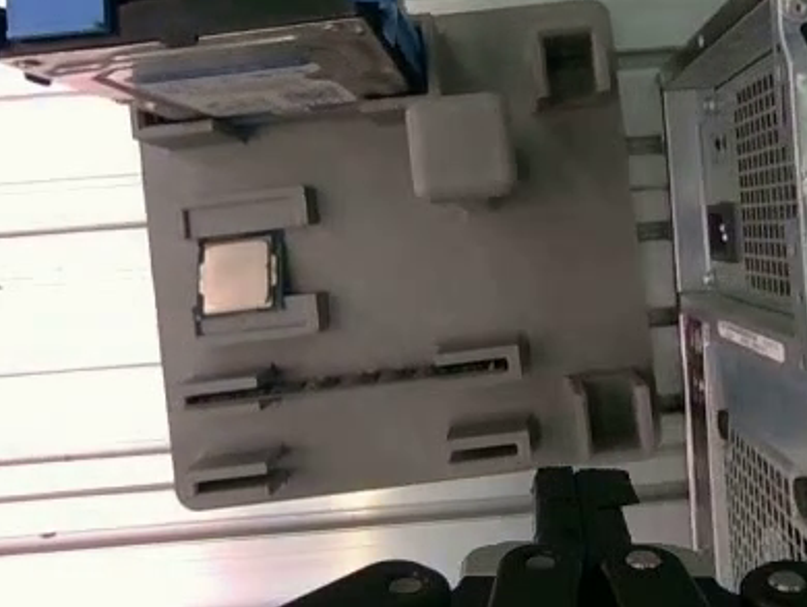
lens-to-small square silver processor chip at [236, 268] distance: 14.1 inches
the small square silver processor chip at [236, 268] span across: 1.3 inches
